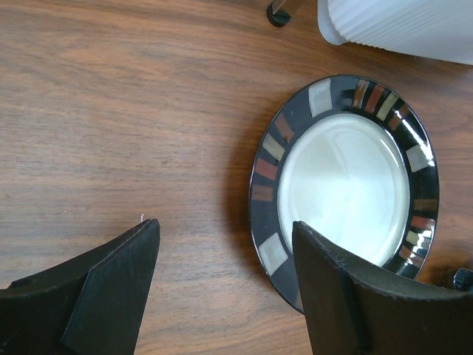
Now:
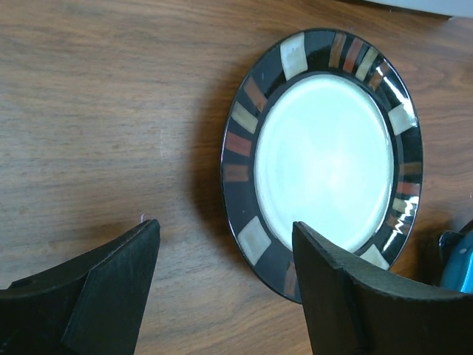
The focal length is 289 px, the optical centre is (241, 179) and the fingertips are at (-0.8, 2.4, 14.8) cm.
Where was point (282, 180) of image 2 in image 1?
[302, 203]
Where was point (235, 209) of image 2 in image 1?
[258, 224]
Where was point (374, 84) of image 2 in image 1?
[393, 125]
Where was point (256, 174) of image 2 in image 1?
[280, 196]
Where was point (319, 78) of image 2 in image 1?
[342, 117]
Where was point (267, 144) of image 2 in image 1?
[292, 171]
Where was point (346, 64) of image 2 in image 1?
[368, 106]
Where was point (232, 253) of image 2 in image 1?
[252, 264]
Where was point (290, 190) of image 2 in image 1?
[308, 213]
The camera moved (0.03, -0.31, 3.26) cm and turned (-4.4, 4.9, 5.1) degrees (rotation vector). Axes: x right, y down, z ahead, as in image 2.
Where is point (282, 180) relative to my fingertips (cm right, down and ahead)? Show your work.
In image 1: (302, 203)
Lens distortion: small
Without the rotation = (302, 203) rotated by (4.4, -4.9, -5.1) degrees = (277, 176)
Shift in x = 277 − 282 = -5 px, too small to triangulate
Depth ≈ 22.5 cm
Right of the camera = (x − centre x) × depth ÷ focal length = (282 − 241) × 22.5 ÷ 289 = 3.2 cm
Down from the camera = (y − centre y) × depth ÷ focal length = (180 − 179) × 22.5 ÷ 289 = 0.1 cm
Offset = (right, down, depth) − fingertips = (3.2, 0.1, 22.5) − (-0.8, 2.4, 14.8) = (4.0, -2.3, 7.7) cm
Is that point where the fingertips would close? no
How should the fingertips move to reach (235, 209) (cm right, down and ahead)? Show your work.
In image 1: (258, 224)
Lens distortion: small
Without the rotation = (258, 224) rotated by (4.4, -4.9, -5.1) degrees = (236, 201)
Shift in y = 201 − 209 = -8 px, too small to triangulate
Depth ≈ 19.0 cm
Right of the camera = (x − centre x) × depth ÷ focal length = (235 − 241) × 19.0 ÷ 289 = -0.4 cm
Down from the camera = (y − centre y) × depth ÷ focal length = (209 − 179) × 19.0 ÷ 289 = 2.0 cm
Offset = (right, down, depth) − fingertips = (-0.4, 2.0, 19.0) − (-0.8, 2.4, 14.8) = (0.4, -0.4, 4.2) cm
Is that point where the fingertips would close? no
